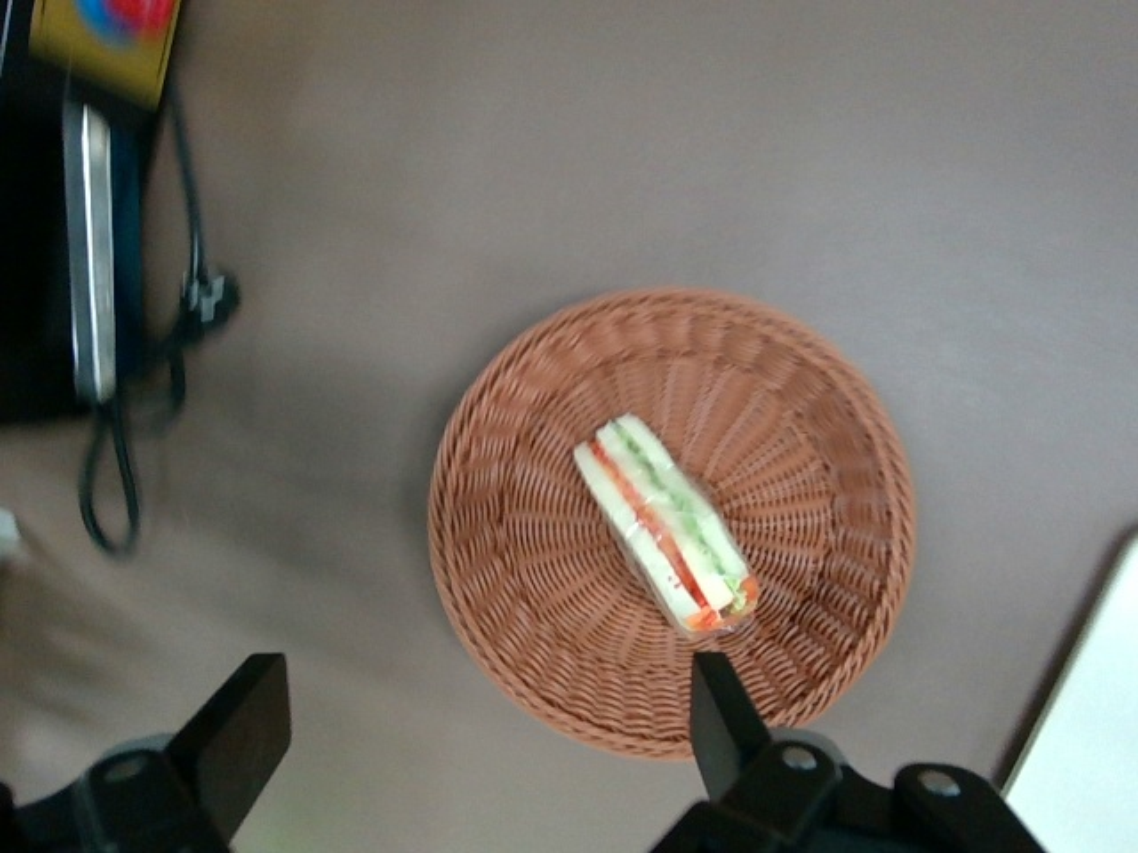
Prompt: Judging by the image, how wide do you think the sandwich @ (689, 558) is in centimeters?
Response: 5.2

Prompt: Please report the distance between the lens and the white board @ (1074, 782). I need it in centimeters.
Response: 46.2

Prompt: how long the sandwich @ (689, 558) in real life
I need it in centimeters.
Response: 14.4

